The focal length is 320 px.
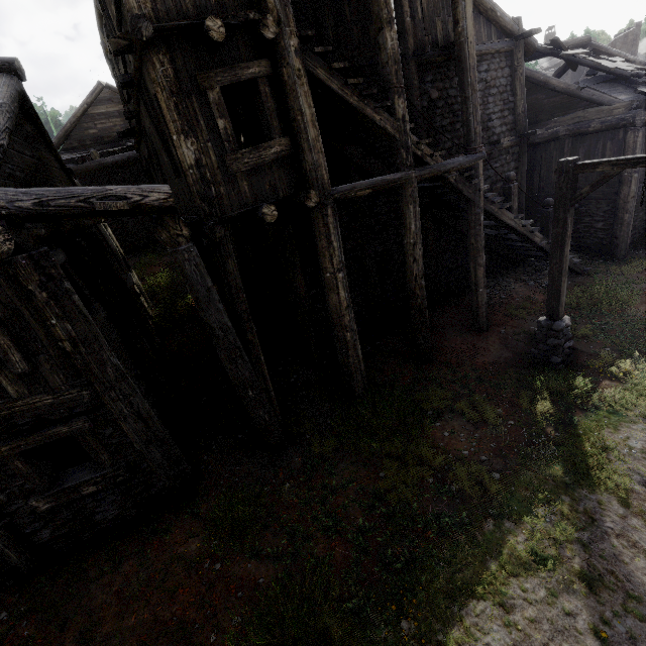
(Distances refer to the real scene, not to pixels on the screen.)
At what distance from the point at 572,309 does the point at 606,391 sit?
4392 millimetres

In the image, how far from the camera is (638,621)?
372 centimetres

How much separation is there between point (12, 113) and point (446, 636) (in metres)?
11.0

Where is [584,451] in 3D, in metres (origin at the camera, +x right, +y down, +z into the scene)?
(4.71, 2.31, 5.80)

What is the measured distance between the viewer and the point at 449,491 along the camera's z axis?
5.63 meters

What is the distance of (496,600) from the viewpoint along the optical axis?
13.5ft

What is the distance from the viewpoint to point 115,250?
467 inches

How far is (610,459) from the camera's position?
17.8 feet

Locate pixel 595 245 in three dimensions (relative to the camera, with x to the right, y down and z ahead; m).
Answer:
(11.30, -3.21, 13.41)

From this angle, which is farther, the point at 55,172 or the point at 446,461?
the point at 55,172

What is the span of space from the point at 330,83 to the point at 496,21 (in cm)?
820

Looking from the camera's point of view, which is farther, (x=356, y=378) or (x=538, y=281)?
(x=538, y=281)

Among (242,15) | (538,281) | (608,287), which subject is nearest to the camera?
(242,15)

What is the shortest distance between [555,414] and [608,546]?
9.36ft

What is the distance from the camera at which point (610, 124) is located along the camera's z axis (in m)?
11.9

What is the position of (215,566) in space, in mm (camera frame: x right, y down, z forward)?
(-1720, 3900, 5168)

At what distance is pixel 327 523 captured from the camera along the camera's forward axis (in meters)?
5.48

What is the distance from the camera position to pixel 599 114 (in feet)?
39.9

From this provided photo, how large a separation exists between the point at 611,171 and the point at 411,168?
12.0 feet

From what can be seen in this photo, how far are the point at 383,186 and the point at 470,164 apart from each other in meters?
2.83

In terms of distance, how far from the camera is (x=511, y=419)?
6.93m

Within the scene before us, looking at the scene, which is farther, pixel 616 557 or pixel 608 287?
pixel 608 287

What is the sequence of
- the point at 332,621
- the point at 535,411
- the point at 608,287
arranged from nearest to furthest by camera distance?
the point at 332,621, the point at 535,411, the point at 608,287
